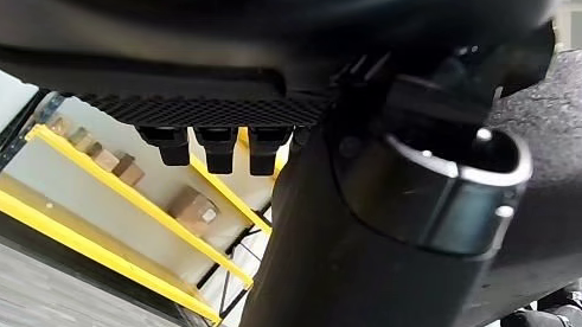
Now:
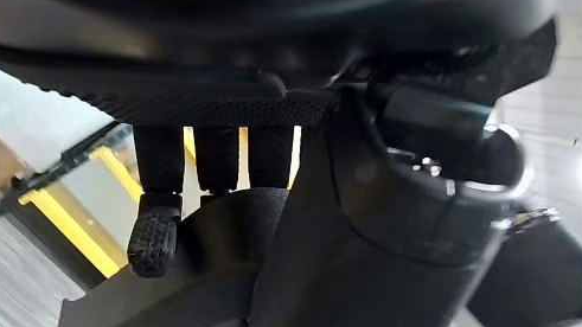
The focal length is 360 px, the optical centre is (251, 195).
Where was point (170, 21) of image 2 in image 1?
on the gripper
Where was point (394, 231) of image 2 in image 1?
on the gripper
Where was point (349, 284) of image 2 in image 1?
on the gripper
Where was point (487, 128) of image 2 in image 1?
on the gripper
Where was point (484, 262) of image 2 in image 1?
on the gripper
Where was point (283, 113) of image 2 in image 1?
on the gripper
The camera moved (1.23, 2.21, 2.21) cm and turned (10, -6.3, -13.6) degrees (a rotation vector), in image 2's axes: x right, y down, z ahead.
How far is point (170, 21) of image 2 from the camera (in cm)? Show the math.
Match in image 1: it moves with the camera, so can't triangulate
Estimated depth ≈ 5.0 cm
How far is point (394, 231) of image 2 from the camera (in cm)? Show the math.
Match in image 1: it moves with the camera, so can't triangulate
Estimated depth ≈ 6.6 cm
